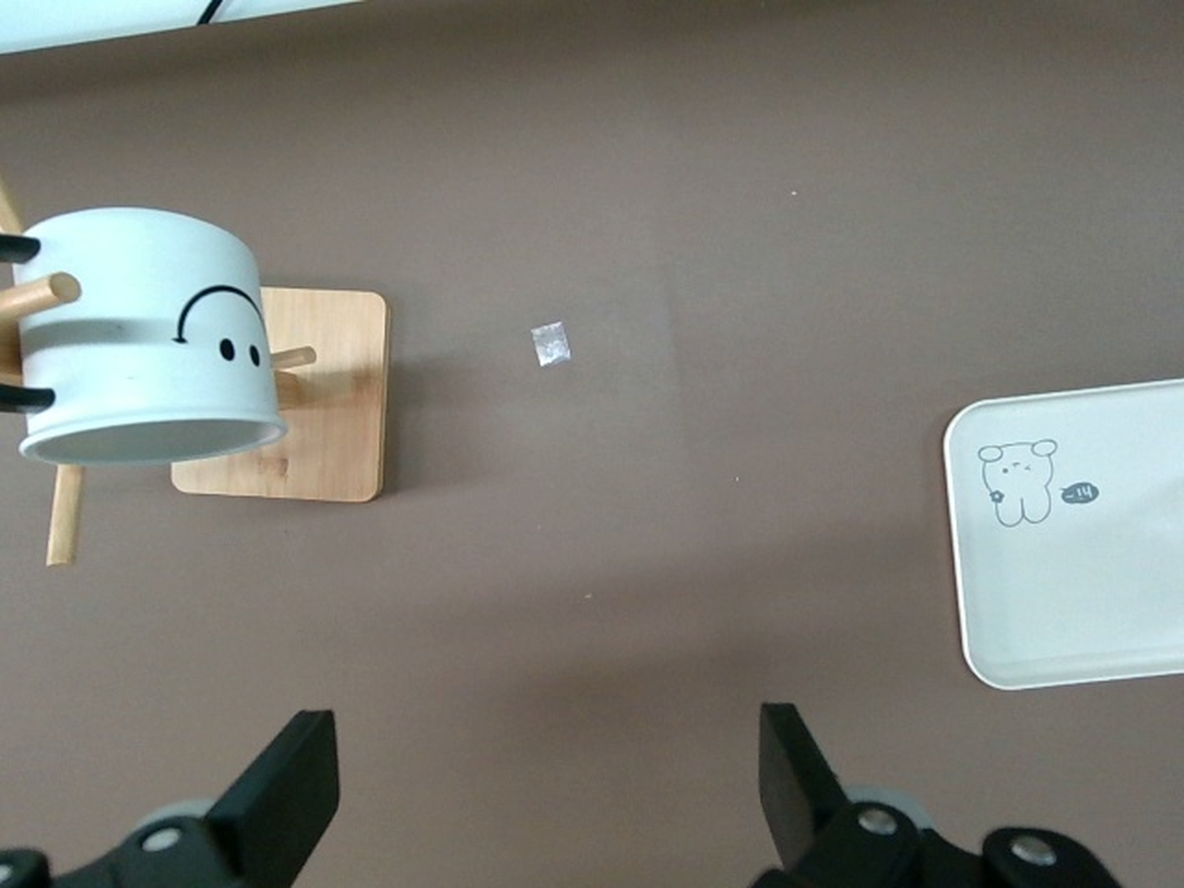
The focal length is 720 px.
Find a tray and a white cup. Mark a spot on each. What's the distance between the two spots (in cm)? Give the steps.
Tray: pixel (1062, 481), depth ≈ 53.8 cm
White cup: pixel (154, 365), depth ≈ 26.5 cm
Gap in the image plane ≈ 52.0 cm
Depth gap = 53.8 − 26.5 = 27.3 cm
Distance = √(gap in the image plane² + depth gap²) = √(52.0² + 27.3²) = 58.7 cm
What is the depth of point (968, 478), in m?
0.54
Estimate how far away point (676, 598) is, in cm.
54.8
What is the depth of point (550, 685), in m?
0.55
